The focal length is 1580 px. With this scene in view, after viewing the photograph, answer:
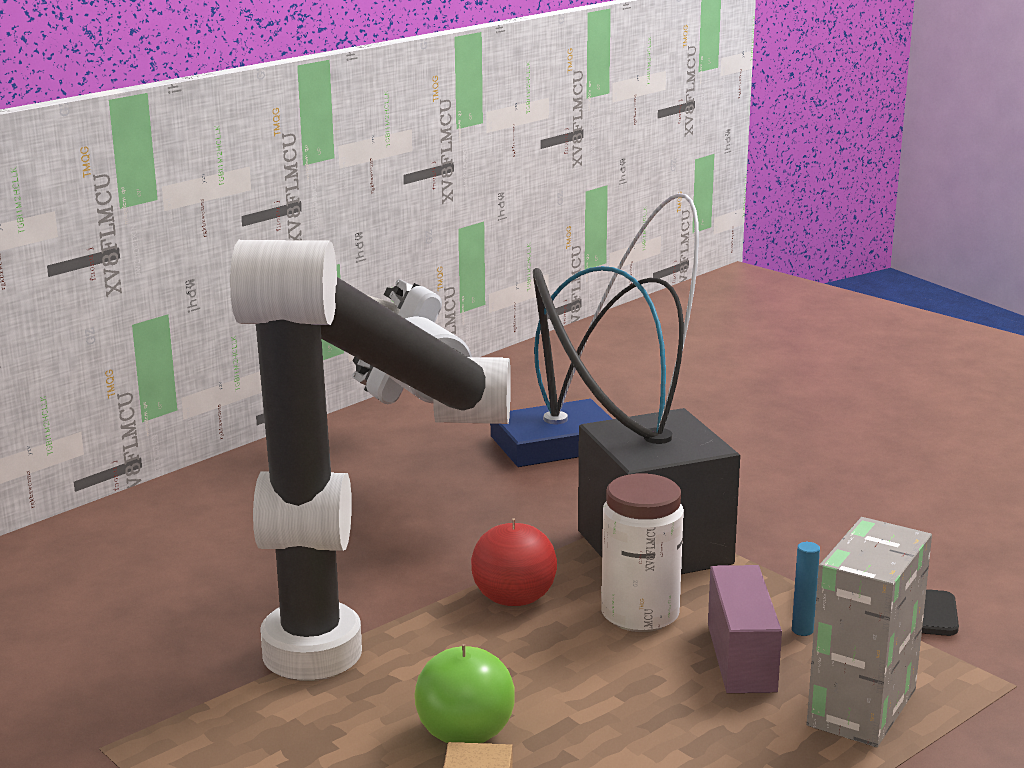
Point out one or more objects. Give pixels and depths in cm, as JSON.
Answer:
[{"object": "jar", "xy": [642, 552], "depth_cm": 138.0}, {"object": "cylinder", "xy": [805, 588], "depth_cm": 139.1}]

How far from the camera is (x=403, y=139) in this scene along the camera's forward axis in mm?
1851

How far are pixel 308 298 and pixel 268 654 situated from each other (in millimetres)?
334

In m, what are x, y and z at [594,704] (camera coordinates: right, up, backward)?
(0.068, -0.266, -1.313)

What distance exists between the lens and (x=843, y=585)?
122.0cm

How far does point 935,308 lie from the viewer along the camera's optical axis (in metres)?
4.711

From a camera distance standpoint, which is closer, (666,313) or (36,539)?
(36,539)

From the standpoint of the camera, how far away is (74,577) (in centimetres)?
151.8

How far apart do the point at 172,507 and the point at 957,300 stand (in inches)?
140.71

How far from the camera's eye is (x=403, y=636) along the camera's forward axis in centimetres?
141.3

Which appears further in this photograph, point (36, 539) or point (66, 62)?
point (66, 62)

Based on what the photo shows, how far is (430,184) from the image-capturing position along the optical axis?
6.241 ft

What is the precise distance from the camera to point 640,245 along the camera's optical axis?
2229 mm

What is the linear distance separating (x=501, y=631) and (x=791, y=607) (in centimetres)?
26.9

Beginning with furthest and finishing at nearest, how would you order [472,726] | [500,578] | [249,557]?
[249,557] > [500,578] > [472,726]

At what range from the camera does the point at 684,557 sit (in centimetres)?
150.6

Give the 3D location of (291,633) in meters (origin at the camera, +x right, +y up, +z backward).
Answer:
(-0.188, -0.213, -1.351)

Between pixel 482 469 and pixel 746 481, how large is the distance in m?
0.286
